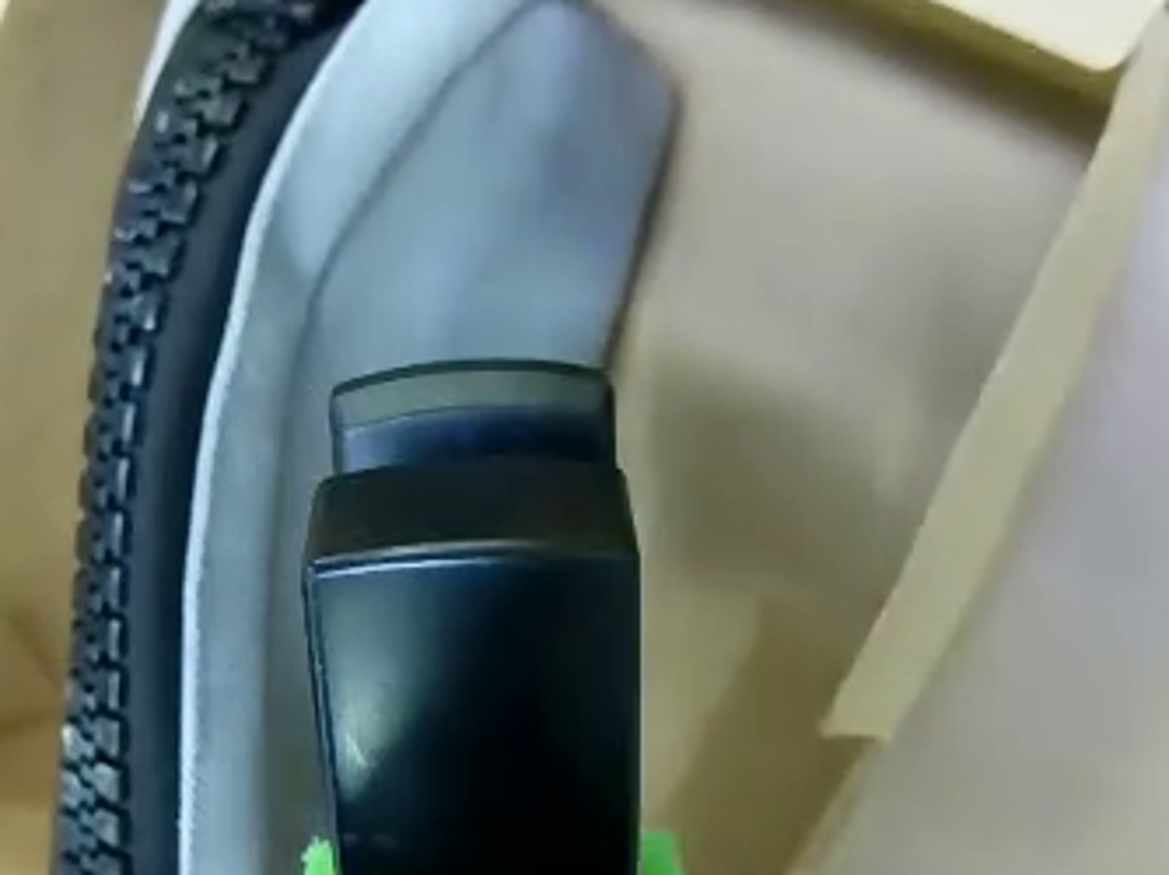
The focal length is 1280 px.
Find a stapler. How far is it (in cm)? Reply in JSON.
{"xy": [474, 757], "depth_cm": 10.5}
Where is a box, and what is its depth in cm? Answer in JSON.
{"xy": [981, 547], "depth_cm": 16.2}
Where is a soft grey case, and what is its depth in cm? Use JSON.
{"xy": [421, 267], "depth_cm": 19.9}
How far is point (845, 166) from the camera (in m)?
0.22
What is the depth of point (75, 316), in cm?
26.9
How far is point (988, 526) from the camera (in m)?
0.16
